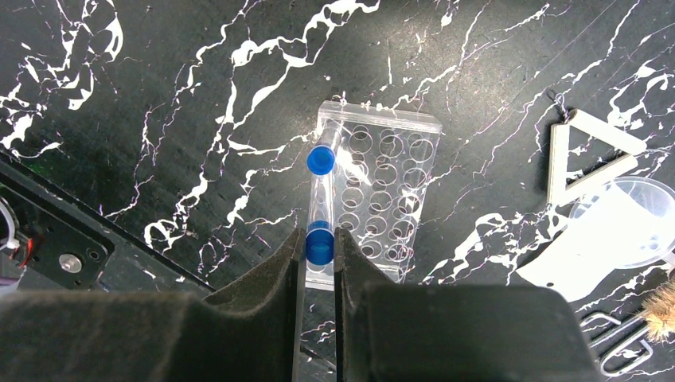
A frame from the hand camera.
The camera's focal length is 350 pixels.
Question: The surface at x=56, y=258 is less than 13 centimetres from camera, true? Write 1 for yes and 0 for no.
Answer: 0

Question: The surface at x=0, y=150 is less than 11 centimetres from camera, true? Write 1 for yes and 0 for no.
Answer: 0

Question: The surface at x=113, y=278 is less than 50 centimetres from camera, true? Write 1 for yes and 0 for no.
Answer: 1

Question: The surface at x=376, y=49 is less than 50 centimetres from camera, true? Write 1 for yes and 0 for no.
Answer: 1

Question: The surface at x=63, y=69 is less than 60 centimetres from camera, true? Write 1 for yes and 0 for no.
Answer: 1

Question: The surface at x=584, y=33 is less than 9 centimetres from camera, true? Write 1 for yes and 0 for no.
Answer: 0

